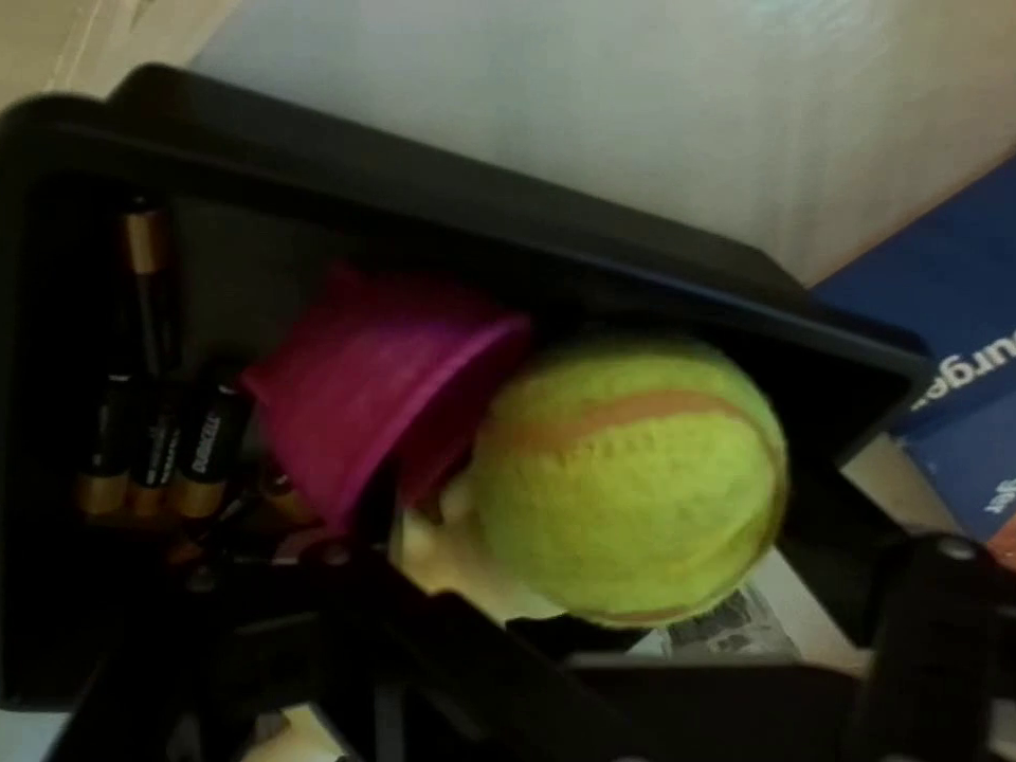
Query: From this photo, how wide is the ball?
Result: Approximately 2.4 inches.
Query: Compare the depth of the blue Ravensburger box and the ball; which is closer to the camera?
Result: The ball, by the look of it.
Query: For the log: distance between the blue Ravensburger box at <998, 273> and the ball at <627, 474>?
Result: That's roughly 4.1 inches.
